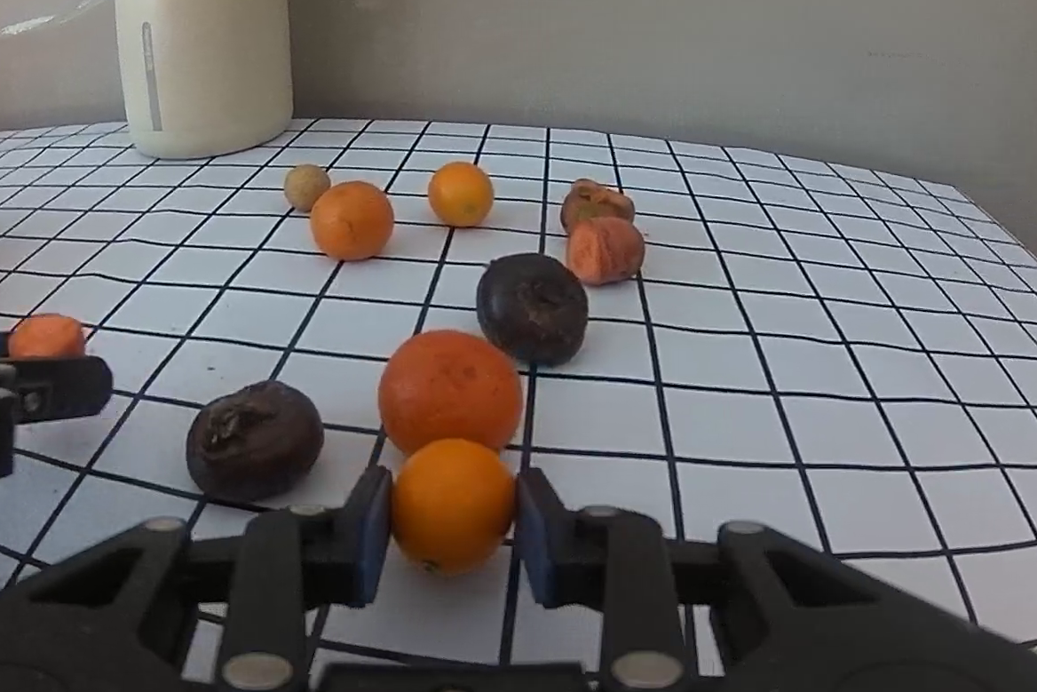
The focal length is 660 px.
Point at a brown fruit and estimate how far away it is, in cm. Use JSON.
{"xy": [594, 205], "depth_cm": 30.8}
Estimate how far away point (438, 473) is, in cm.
12.4
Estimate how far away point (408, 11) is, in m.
0.49
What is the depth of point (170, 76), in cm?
40.2
